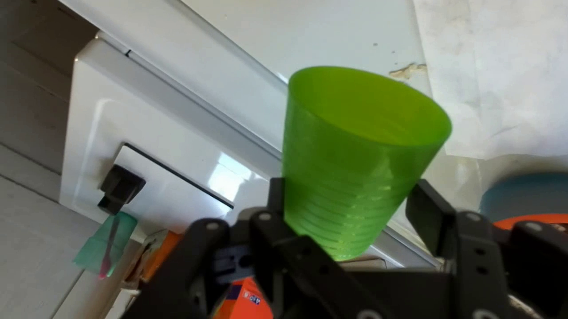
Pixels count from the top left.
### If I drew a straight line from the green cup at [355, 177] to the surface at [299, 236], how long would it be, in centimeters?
3.8 centimeters.

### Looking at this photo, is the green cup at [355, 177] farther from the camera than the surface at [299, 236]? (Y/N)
Y.

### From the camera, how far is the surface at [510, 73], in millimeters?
224 millimeters.

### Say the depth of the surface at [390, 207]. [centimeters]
14.6 centimeters.

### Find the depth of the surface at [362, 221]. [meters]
0.147 meters.

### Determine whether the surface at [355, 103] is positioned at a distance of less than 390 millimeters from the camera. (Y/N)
Y.

